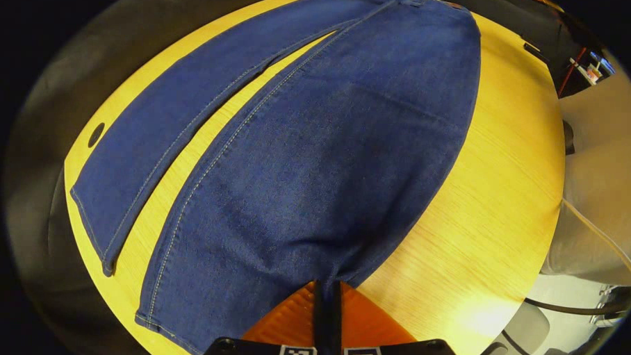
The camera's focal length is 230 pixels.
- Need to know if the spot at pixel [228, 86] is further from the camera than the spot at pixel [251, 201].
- Yes.
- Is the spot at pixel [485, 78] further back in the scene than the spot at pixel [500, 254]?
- Yes.
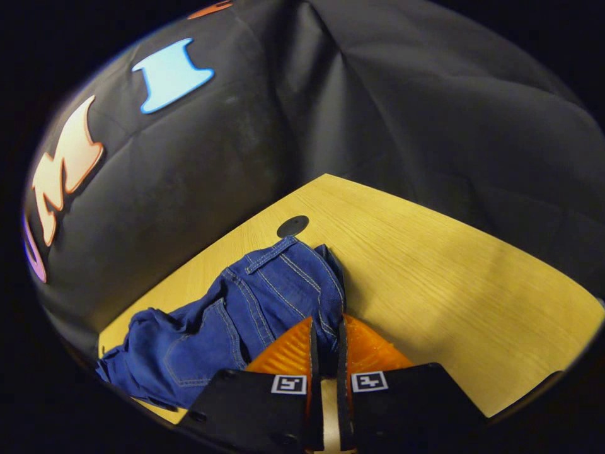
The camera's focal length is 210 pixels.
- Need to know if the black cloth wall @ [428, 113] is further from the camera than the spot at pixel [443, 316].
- Yes.
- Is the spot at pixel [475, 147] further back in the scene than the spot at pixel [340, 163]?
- No.
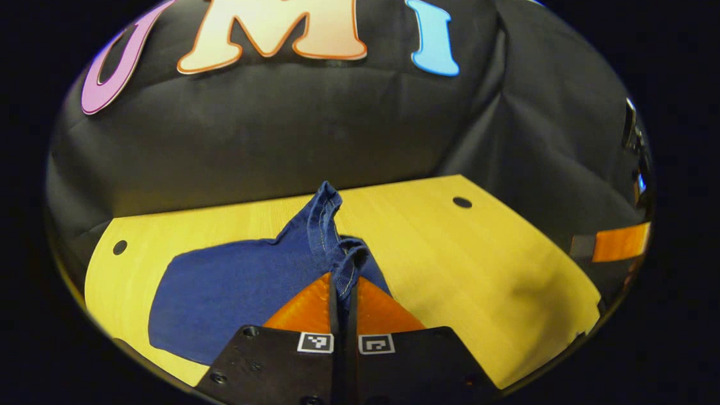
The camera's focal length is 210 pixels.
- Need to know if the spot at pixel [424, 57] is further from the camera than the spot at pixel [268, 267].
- Yes.
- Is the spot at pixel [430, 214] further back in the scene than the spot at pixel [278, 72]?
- Yes.
